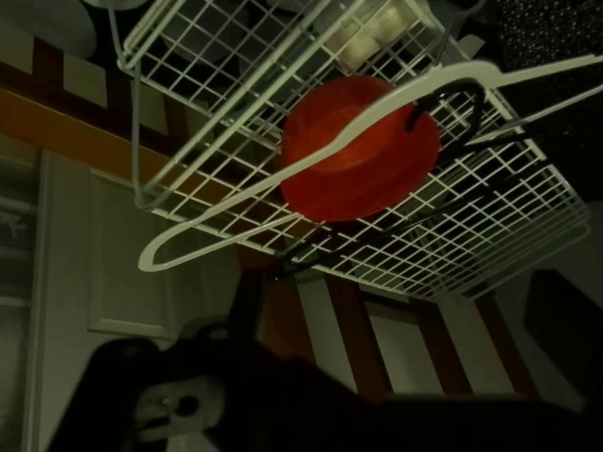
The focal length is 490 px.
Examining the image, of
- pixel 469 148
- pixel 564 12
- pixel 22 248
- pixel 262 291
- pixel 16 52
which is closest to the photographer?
pixel 262 291

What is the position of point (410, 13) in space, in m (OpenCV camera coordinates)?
(0.105, -0.205, 0.471)

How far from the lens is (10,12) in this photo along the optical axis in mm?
591

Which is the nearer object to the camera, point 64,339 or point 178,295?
point 64,339

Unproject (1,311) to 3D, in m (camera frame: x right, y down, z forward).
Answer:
(-0.860, 0.245, 1.397)

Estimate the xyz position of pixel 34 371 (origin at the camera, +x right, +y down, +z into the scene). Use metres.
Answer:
(-0.658, 0.360, 1.200)

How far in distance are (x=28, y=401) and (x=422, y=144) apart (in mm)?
1218

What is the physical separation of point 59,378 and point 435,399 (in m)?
1.336

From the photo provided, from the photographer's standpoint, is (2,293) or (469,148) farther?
(2,293)

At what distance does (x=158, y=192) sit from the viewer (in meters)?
0.399

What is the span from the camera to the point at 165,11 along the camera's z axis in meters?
0.465

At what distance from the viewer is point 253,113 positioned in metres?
0.327

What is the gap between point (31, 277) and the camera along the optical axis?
1.481 m

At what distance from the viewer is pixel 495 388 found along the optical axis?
1.121 meters

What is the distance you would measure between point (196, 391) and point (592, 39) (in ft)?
2.754

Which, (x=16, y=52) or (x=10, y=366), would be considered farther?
(x=10, y=366)

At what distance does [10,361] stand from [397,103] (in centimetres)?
143.9

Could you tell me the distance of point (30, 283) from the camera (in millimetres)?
1472

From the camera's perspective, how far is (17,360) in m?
1.360

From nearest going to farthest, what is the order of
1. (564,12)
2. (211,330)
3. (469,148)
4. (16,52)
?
(211,330)
(469,148)
(16,52)
(564,12)

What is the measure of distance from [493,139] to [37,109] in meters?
0.498

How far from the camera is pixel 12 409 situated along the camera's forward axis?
4.317ft

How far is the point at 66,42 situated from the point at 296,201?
0.469 metres
